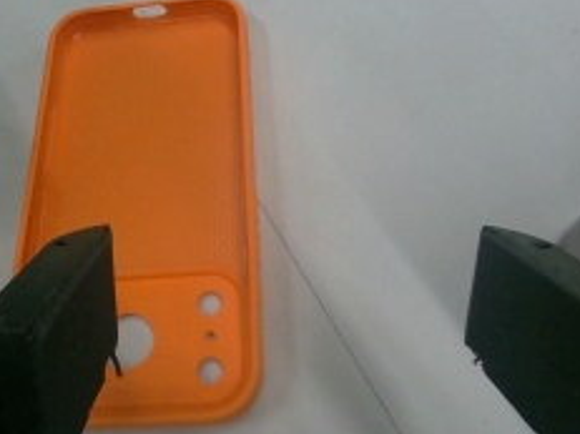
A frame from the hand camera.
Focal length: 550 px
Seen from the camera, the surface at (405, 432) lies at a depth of 151 millimeters.
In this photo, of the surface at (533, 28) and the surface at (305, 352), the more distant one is the surface at (533, 28).
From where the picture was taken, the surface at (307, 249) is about 174 millimeters away.
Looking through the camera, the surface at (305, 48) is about 205 millimeters away.
